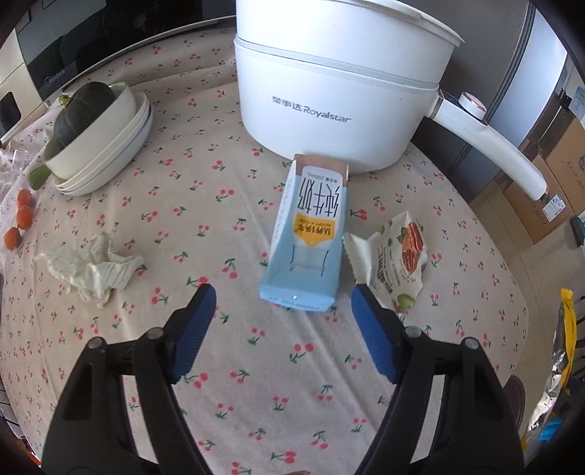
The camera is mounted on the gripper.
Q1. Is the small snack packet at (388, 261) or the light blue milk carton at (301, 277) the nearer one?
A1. The light blue milk carton.

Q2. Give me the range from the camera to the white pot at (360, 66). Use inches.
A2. 4.6 in.

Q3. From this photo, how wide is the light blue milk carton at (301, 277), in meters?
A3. 0.046 m.

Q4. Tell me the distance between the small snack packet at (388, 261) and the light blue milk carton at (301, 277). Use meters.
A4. 0.086 m.

